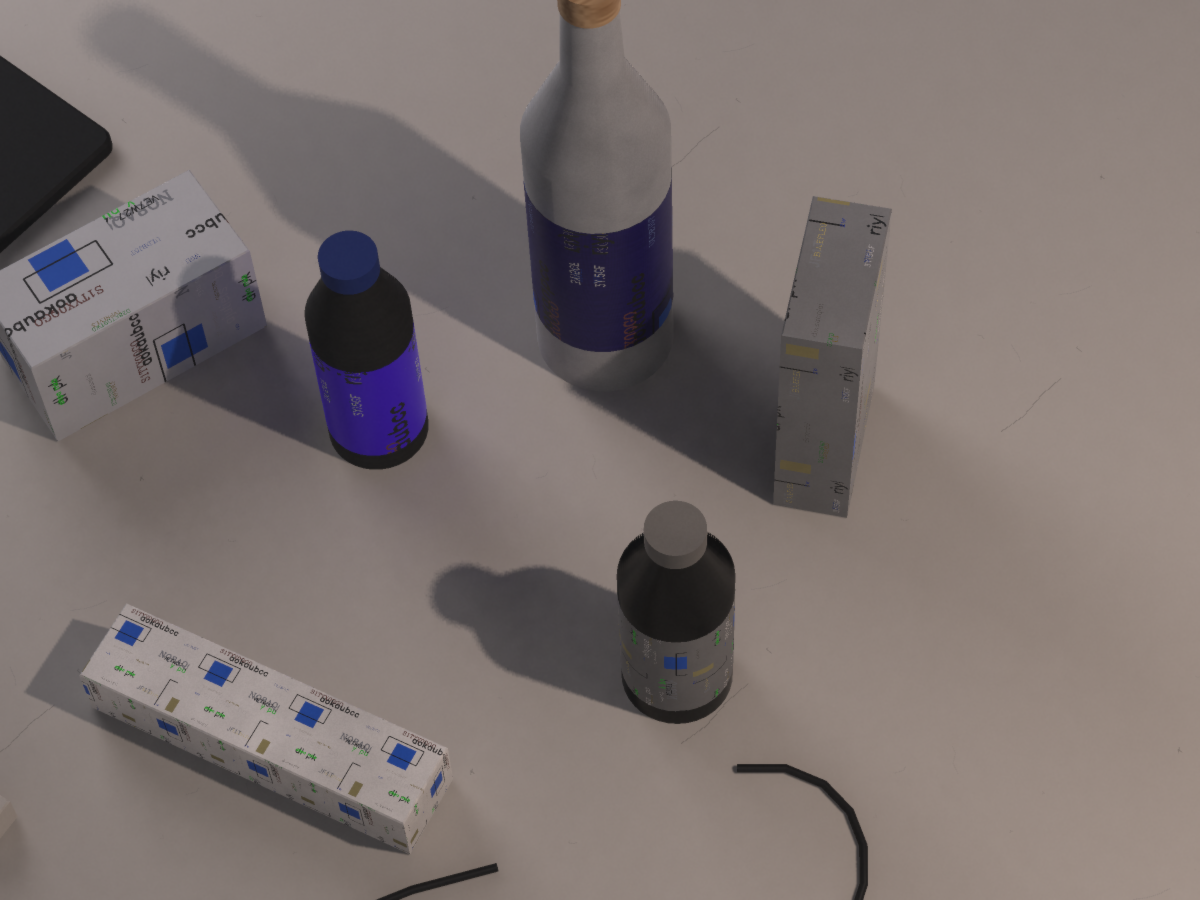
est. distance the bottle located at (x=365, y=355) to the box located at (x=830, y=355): 24 centimeters
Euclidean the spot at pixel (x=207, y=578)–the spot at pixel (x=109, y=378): 12 centimeters
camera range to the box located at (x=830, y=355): 140 centimeters
